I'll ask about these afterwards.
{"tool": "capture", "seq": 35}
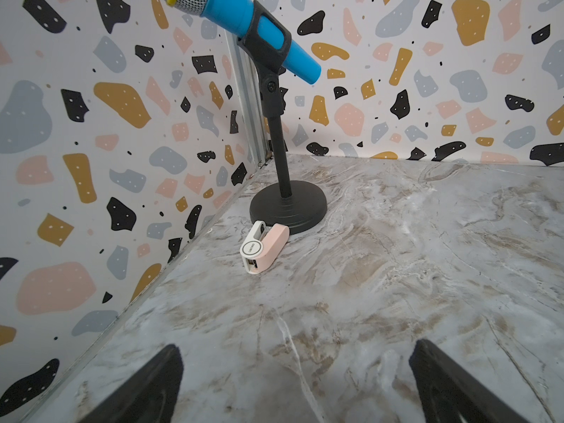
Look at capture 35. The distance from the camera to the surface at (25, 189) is 0.23 metres.
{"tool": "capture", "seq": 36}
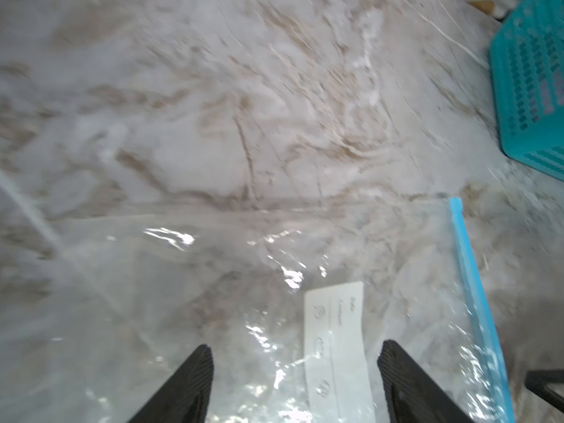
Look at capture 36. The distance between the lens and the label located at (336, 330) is 0.18 metres.
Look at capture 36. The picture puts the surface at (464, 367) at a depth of 0.21 metres.
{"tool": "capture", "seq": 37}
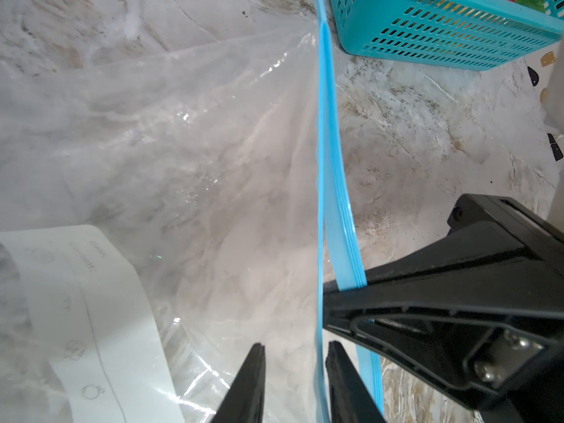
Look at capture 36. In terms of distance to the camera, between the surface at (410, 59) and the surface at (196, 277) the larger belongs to the surface at (410, 59).
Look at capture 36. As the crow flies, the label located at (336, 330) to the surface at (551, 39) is 0.40 metres.
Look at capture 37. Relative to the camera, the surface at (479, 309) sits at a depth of 0.07 metres.
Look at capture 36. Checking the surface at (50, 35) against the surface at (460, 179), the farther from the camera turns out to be the surface at (460, 179).
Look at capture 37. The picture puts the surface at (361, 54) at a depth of 0.27 metres.
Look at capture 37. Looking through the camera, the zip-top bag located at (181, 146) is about 0.20 metres away.
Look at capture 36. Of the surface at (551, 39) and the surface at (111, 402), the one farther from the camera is the surface at (551, 39).
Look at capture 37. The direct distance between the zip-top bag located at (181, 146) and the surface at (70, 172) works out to 0.07 metres.
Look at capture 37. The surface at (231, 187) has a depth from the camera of 0.20 metres.
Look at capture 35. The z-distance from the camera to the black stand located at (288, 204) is 0.33 metres.
